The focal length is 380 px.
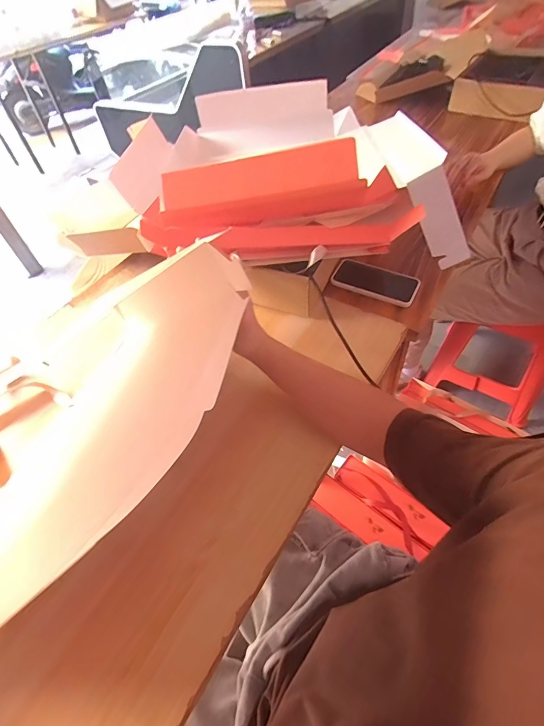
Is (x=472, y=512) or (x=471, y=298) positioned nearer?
(x=472, y=512)

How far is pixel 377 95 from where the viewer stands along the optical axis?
4.156ft

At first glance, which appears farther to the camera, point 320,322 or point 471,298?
point 471,298

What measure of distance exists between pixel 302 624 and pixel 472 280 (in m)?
0.875

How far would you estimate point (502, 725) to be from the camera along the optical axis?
0.654 ft

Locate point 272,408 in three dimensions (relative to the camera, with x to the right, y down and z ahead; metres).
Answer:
(0.000, 0.065, 0.535)

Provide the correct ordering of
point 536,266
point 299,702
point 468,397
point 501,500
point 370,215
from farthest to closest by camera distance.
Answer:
point 468,397
point 536,266
point 370,215
point 299,702
point 501,500

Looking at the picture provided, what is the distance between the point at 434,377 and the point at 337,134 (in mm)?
867

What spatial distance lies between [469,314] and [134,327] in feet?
2.813

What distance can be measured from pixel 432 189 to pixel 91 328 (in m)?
0.613

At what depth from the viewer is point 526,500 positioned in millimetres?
276

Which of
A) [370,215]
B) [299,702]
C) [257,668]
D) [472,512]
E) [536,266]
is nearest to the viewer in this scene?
[472,512]

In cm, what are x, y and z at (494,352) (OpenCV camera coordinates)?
(85.7, -3.9, 144.9)

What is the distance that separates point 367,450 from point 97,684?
39.2 centimetres

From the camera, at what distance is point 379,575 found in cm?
53.5

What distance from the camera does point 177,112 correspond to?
1779 millimetres

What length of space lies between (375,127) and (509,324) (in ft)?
1.946

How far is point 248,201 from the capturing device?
582mm

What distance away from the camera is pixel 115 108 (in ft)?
6.855

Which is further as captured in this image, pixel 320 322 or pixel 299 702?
pixel 320 322

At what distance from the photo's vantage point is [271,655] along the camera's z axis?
0.485 m

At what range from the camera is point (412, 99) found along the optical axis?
1.233 m

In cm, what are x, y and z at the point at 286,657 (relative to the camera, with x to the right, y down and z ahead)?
(1.8, 36.0, 46.2)
